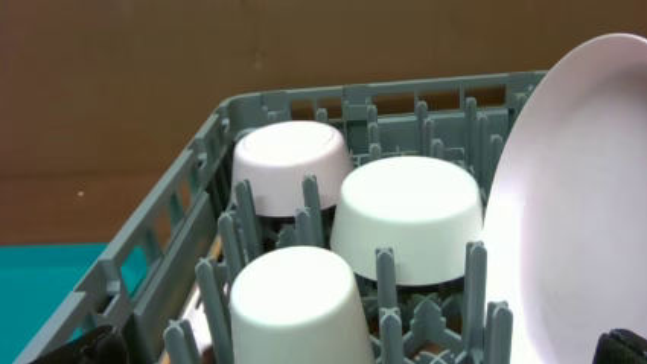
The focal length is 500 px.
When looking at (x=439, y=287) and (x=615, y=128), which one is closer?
(x=615, y=128)

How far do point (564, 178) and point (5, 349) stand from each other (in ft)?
1.358

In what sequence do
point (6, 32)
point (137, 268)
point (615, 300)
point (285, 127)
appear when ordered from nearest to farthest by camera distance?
point (615, 300), point (137, 268), point (285, 127), point (6, 32)

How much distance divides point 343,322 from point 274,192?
21.3 centimetres

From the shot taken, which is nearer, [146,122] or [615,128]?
[615,128]

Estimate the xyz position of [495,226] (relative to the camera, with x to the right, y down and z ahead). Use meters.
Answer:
(0.117, 0.030, 0.326)

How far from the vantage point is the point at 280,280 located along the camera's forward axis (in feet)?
0.741

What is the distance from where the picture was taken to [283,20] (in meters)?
0.572

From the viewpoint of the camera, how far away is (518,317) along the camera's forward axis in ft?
0.965

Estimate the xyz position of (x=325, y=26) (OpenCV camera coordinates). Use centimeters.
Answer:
(0.3, -18.0, 57.1)

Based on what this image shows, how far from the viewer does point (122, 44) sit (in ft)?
1.992

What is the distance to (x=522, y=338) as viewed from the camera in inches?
11.18

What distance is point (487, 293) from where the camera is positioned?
1.012 ft

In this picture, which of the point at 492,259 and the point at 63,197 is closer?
the point at 492,259

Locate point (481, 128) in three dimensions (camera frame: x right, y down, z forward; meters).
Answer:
(0.175, -0.059, 0.532)

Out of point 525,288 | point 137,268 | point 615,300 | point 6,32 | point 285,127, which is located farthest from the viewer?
point 6,32

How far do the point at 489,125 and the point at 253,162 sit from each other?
0.283 m

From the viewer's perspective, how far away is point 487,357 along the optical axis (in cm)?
24.6

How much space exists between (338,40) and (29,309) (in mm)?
405

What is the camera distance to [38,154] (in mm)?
690

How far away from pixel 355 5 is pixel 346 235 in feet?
1.057

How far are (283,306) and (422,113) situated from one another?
39.1 cm

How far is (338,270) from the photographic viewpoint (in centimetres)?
22.8
